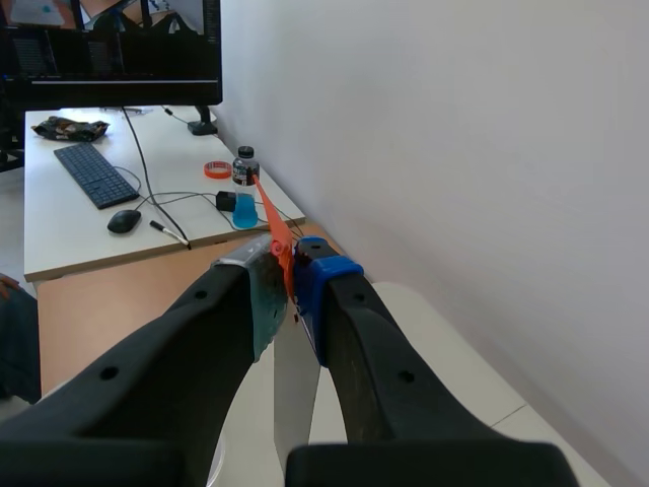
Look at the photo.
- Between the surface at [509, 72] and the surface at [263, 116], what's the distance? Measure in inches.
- 35.0 in
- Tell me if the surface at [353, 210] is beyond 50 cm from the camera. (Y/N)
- Y
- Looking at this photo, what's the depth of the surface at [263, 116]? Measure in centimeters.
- 130.4 cm
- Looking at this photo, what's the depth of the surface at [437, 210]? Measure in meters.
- 0.753 m
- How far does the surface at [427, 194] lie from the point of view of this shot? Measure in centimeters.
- 76.8 cm
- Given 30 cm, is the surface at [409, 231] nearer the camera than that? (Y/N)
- N
